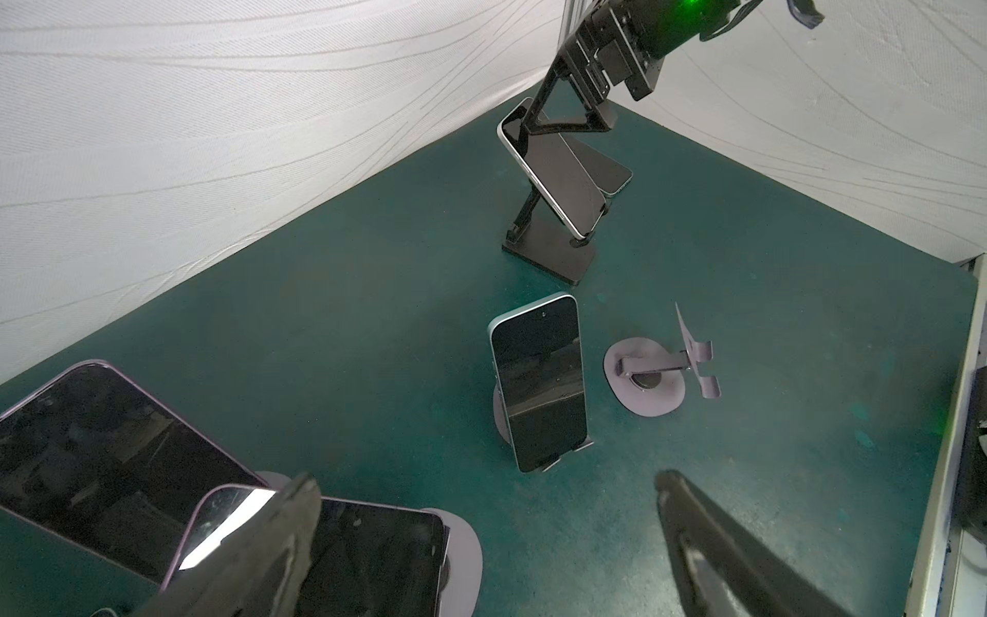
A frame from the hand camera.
(1) Measured against the black phone stand at <549, 251>, does the purple-edged phone at <348, 556> sit left or right in the frame?
Solution: left
(2) Please say whether the purple-edged phone at <348, 556> appears left or right of the empty purple stand at <646, 385> in the photo.
Solution: left
(3) Along the horizontal axis, is the dark phone at <540, 385> left of the end effector? (yes/no)
Solution: no
(4) To reach the black phone stand at <549, 251>, which vertical direction in the picture must the purple-edged phone at <348, 556> travel?
Solution: up
(5) The black phone stand at <549, 251> doesn't move, so does the dark phone at <540, 385> have to travel farther from the camera or closer to the camera to get to it?
Solution: farther
(6) Answer farther or closer: relative to the camera, which way must the black phone stand at <549, 251> move to reach the purple-edged phone at <348, 556>?
Solution: closer
(7) Is a 0.13 metres forward movement of the gripper going to undershoot the empty purple stand at <646, 385> with the fingertips? (yes/no)
Solution: yes
